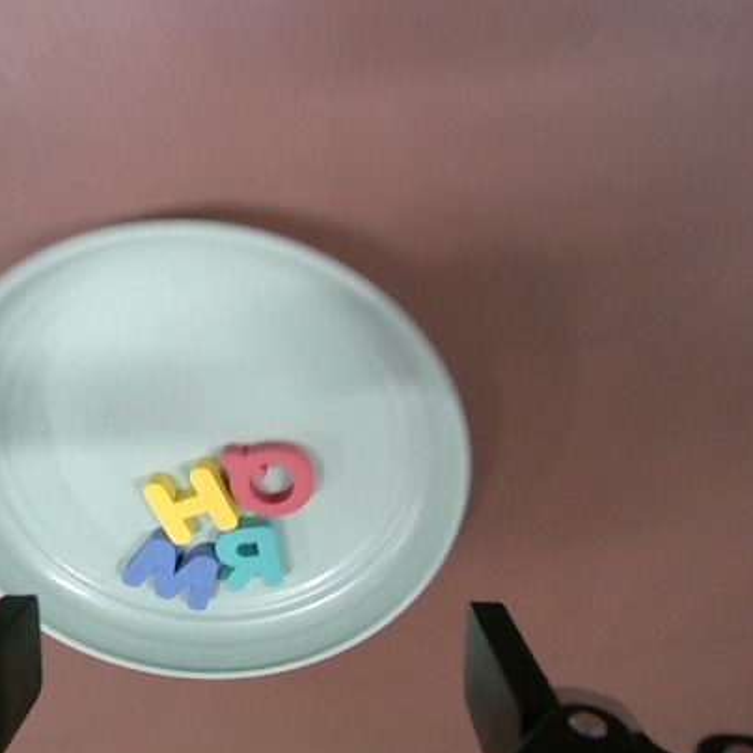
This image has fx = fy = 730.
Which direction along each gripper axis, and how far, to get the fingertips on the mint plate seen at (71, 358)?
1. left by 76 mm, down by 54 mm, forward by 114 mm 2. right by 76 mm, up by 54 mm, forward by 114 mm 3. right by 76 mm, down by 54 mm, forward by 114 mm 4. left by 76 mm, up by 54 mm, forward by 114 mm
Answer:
4
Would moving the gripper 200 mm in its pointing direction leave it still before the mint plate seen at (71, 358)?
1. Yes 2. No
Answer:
2
